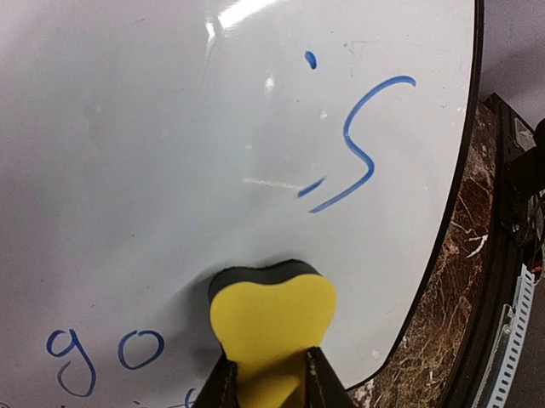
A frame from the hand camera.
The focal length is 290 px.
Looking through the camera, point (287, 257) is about 9.7 cm away.
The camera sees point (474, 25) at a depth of 7.4 cm.
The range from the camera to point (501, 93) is 42.2 cm.
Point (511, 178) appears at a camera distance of 32.7 cm.
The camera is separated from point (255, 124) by 7.2 cm.
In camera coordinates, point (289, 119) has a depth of 7.4 cm.
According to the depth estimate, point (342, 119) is 7.9 cm from the camera.
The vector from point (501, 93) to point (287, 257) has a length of 61.5 cm.
